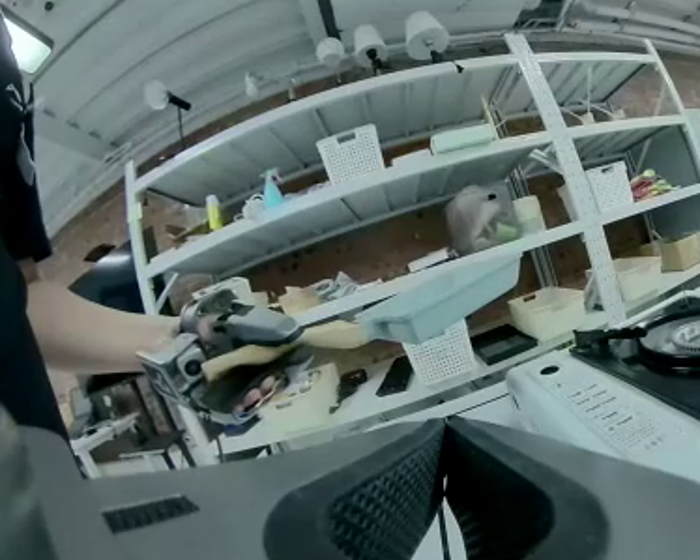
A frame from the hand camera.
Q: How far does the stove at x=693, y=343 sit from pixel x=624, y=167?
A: 52.6 inches
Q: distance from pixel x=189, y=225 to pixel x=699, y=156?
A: 109.8 inches
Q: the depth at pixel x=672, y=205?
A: 40.1 inches
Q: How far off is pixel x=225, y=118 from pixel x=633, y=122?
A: 101.5 inches
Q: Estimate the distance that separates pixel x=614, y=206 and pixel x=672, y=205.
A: 35.0 inches
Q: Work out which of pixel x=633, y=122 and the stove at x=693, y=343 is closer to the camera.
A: the stove at x=693, y=343
